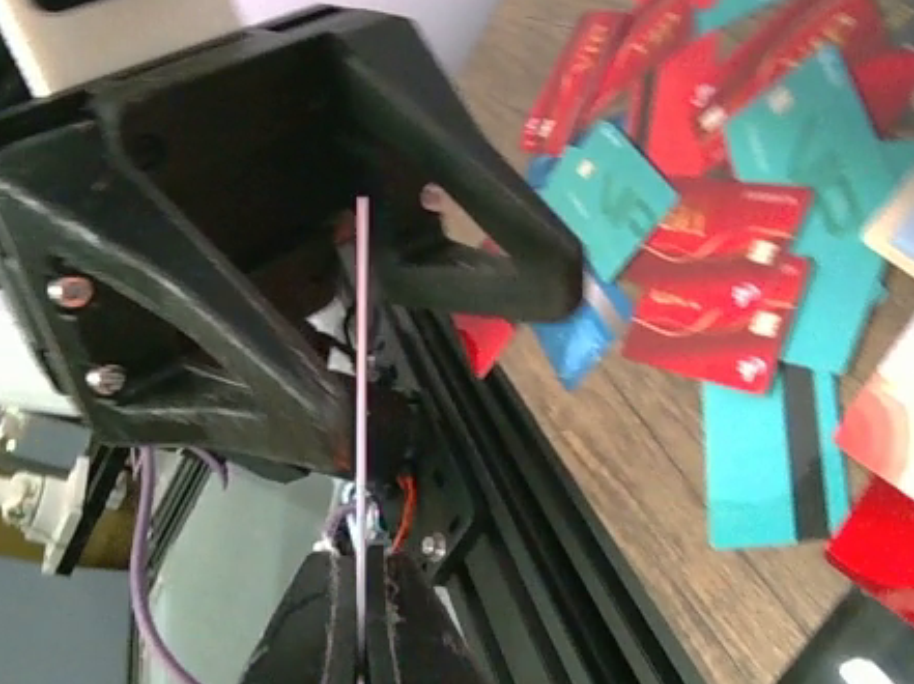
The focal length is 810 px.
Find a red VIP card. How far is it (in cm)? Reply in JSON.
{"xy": [716, 322], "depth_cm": 32.7}
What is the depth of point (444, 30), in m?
0.69
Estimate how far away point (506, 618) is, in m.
0.38
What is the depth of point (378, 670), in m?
0.07
